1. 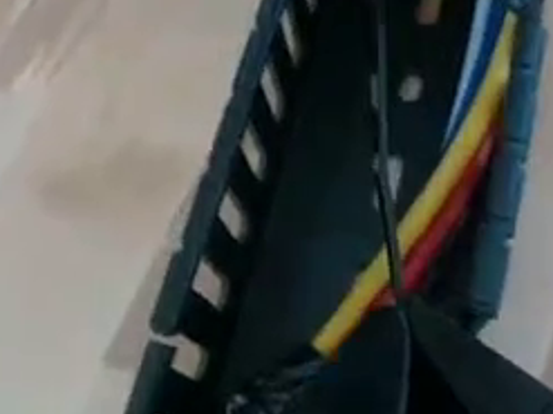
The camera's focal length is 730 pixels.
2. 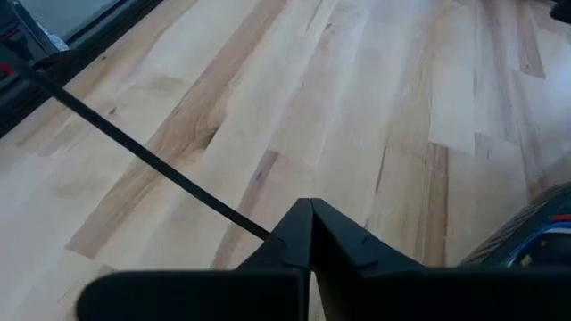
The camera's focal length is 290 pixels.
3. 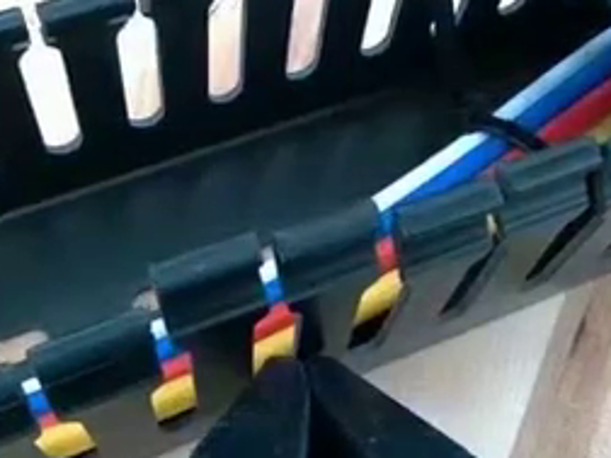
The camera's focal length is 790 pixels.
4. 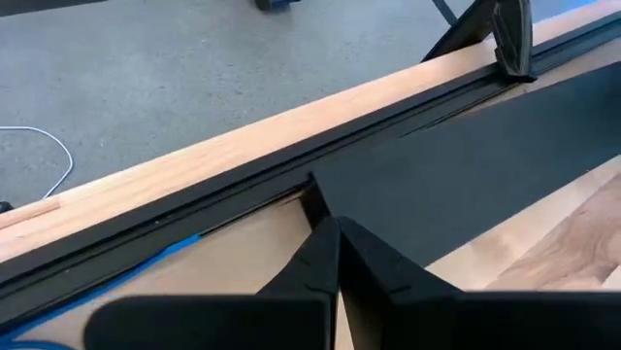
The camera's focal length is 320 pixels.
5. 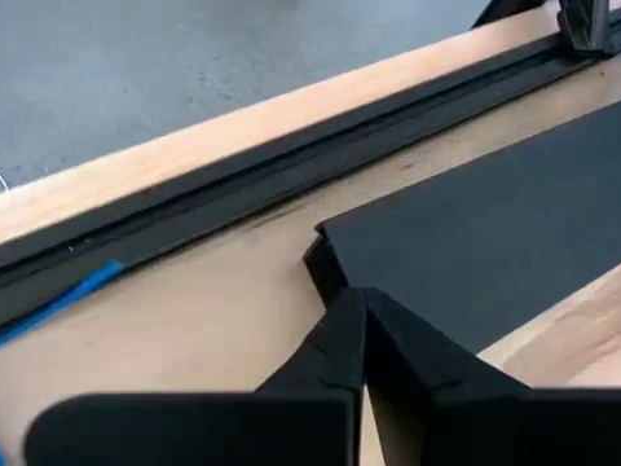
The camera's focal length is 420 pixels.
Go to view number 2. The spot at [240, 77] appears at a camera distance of 0.267 metres.
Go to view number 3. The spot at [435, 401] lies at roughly 0.126 metres from the camera.
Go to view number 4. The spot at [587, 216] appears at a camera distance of 0.213 metres.
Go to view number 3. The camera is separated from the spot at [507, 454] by 0.124 metres.
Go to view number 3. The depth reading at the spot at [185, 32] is 0.121 metres.
